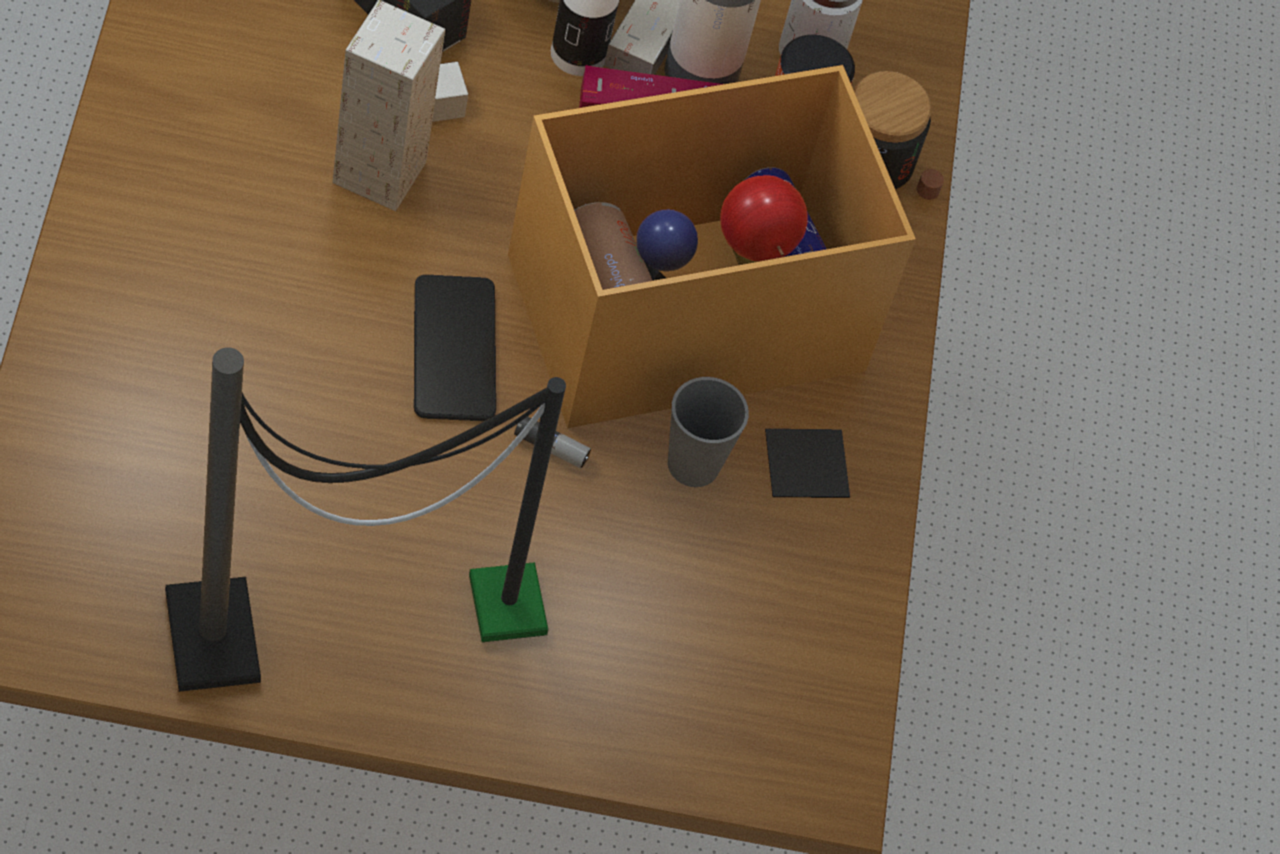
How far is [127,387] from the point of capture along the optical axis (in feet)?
9.383

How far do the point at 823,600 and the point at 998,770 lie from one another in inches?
31.68

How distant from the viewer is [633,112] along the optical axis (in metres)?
2.846

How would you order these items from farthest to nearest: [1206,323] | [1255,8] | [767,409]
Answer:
[1255,8]
[1206,323]
[767,409]

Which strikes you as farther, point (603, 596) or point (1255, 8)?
point (1255, 8)

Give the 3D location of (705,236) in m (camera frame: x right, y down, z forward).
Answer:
(0.064, -0.185, 3.039)

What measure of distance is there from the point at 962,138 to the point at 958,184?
0.075 m

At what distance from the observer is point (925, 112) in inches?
119.57

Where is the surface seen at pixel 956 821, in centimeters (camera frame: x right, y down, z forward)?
(35.8, 44.6, 353.5)

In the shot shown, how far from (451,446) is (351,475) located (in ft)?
0.284

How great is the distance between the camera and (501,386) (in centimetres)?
291.8

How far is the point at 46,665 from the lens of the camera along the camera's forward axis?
2.702 metres

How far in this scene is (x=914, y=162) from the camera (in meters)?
3.078

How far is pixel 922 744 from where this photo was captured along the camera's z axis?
3.580m

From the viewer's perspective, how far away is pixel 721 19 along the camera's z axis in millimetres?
3018

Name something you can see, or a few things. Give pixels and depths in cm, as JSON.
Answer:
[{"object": "cup", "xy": [704, 429], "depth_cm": 289.4}, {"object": "cylinder", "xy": [930, 184], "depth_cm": 308.9}]

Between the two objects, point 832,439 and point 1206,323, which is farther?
point 1206,323

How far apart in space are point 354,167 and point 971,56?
4.512ft
